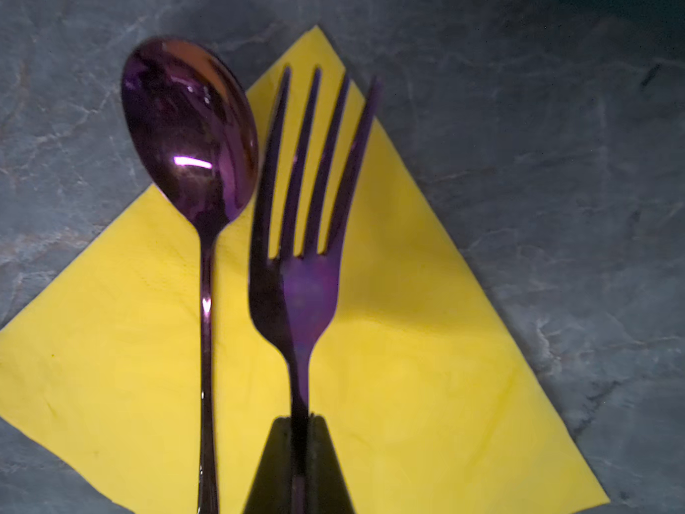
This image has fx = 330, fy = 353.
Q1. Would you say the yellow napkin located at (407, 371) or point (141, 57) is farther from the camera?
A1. yellow napkin located at (407, 371)

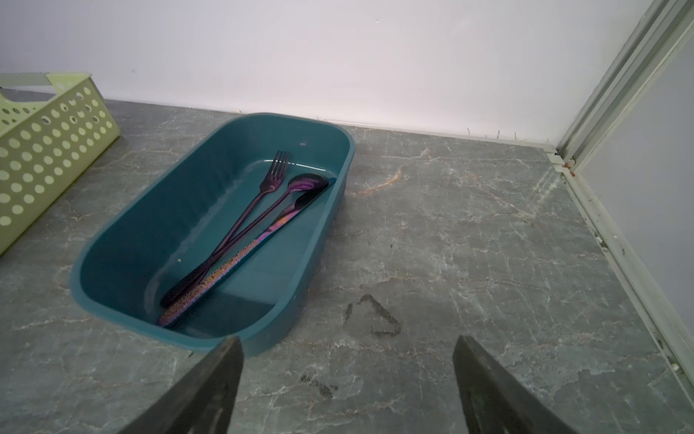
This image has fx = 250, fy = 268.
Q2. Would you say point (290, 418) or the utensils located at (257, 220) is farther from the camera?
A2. utensils located at (257, 220)

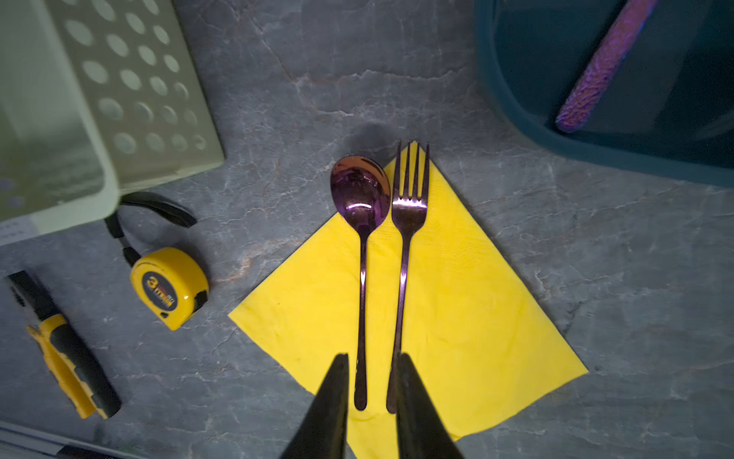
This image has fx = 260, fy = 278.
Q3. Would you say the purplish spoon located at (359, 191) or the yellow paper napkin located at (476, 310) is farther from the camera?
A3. yellow paper napkin

